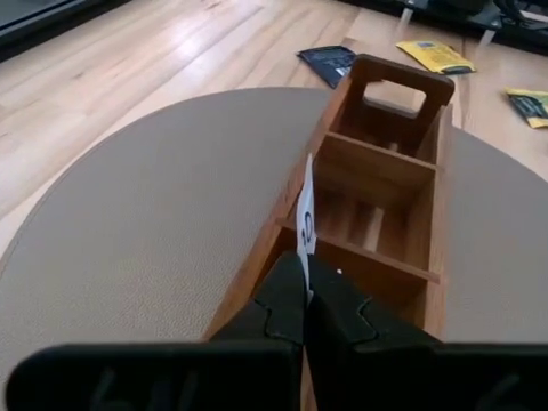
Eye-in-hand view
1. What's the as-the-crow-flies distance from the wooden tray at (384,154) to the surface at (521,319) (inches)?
Roughly 4.6in in a straight line.
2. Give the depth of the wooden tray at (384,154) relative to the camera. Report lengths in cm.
Somewhere near 20.6cm.
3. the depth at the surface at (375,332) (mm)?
It's 62mm away.
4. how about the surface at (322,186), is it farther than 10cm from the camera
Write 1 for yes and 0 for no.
1
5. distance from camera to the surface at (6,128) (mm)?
Estimated at 254mm.
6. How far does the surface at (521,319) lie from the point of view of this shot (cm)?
Depth: 20.4cm.
